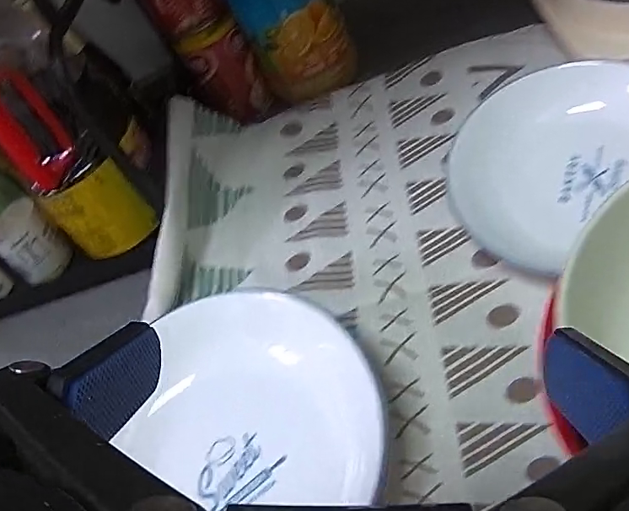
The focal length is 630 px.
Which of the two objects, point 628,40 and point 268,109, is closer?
point 628,40

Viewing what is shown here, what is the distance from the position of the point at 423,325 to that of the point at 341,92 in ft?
0.79

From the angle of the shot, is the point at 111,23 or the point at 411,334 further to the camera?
the point at 111,23

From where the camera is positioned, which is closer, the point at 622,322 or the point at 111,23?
the point at 622,322

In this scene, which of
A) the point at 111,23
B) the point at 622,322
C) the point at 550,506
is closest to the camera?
the point at 550,506

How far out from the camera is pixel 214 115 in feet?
1.68

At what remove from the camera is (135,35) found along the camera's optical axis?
1.713 ft

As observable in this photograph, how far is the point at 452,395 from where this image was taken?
1.057 ft

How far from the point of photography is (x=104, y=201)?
1.441ft

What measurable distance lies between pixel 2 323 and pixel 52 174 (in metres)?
0.19

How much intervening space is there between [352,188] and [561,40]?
0.20 m

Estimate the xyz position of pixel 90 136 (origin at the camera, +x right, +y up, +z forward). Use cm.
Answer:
(-14.7, 7.5, 38.8)

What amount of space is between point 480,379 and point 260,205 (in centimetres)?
22.7

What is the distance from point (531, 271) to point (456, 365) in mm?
69

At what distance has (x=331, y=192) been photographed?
0.45 meters

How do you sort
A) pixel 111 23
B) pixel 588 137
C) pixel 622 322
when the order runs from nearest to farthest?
pixel 622 322 → pixel 588 137 → pixel 111 23

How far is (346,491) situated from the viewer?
30.0 centimetres

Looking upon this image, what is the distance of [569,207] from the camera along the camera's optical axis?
14.06 inches

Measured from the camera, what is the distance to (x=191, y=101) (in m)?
0.50

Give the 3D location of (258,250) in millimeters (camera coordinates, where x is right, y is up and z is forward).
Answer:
(-40, 3, 448)

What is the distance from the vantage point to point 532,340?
0.32 meters

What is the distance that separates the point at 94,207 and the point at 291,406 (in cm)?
21.1

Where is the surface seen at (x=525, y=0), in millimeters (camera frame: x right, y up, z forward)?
(181, 217, 486)
